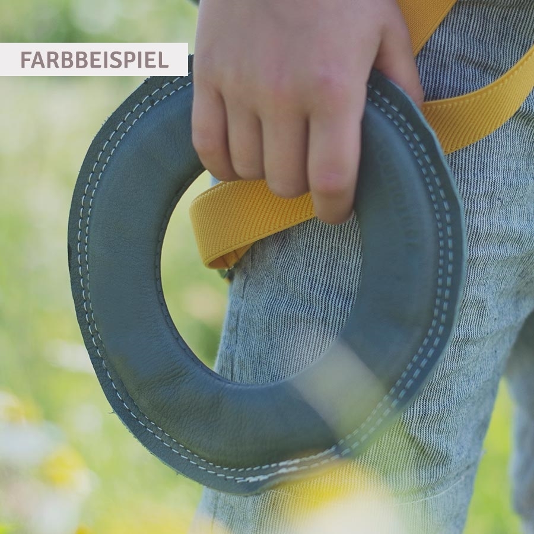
the leather frisbee ring located at [311, 396] camera depth: 483mm
the leather frisbee ring located at [311, 396] span across: 193mm
